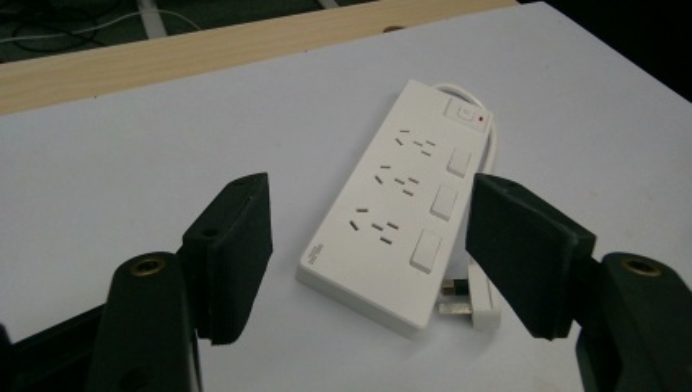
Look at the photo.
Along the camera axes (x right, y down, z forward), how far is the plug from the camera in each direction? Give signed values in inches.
3.1, 2.8, 9.0
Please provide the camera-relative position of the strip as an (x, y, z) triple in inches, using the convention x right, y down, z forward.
1.7, 0.2, 9.9
